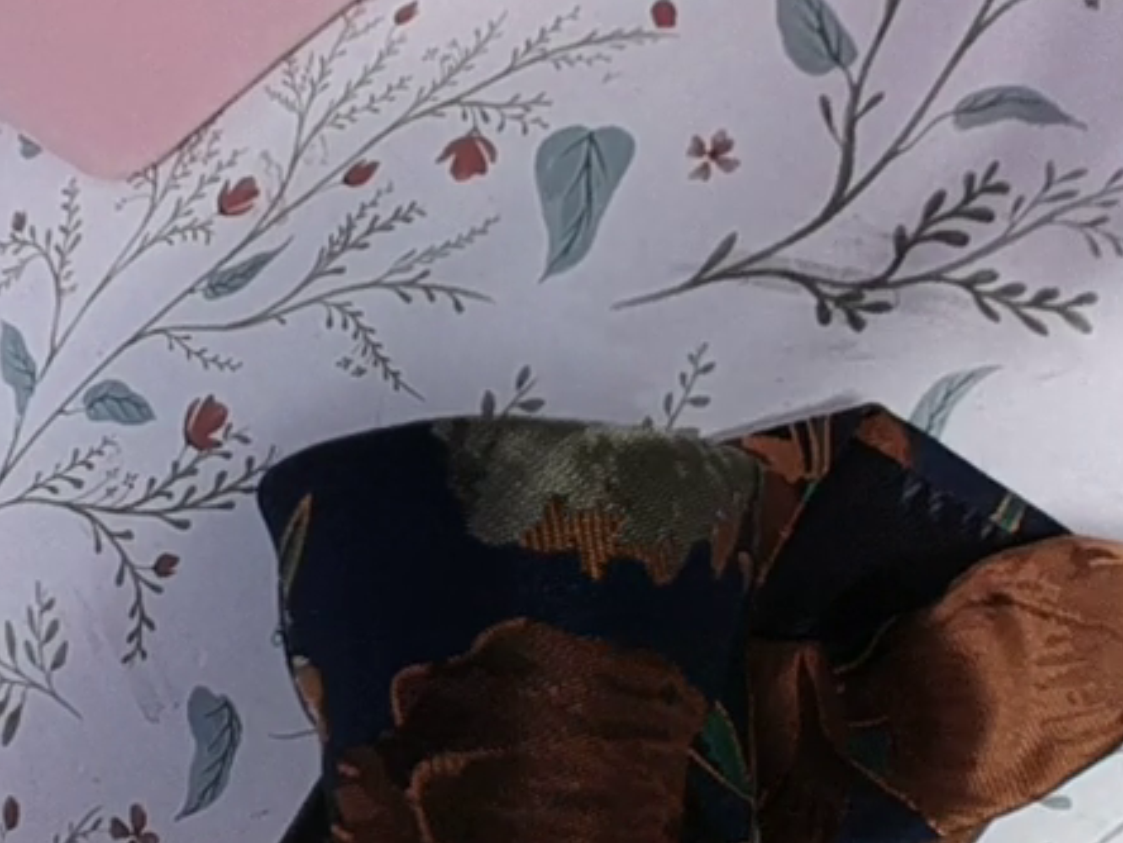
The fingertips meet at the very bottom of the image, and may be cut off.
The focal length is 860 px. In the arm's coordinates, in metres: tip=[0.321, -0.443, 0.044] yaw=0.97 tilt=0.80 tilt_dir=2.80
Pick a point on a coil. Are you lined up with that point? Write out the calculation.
Coil: at (550, 720)
Going straight down, the gripper lands at: (506, 812)
Gap right in the picture ≈ 0.012 m
Gap up in the picture ≈ 0.014 m
Picture right, in the arm's axes = (cos(yaw), sin(yaw)) = (cos(0.97), sin(0.97)) = (0.565, 0.825)
Picture up, in the arm's axes = (-sin(yaw), cos(yaw)) = (-0.825, 0.565)
Move = gap right · picture right + gap up · picture up = 0.012 · (0.565, 0.825) + 0.014 · (-0.825, 0.565) = (-0.005, 0.018) m
Goal = tip + move = (0.321, -0.443) + (-0.005, 0.018) = (0.316, -0.425) m
Distance to move = √((-0.005)² + 0.018²) = 0.019 m
Lined up (within 0.02 m)? 0.019 < 0.02, so yes
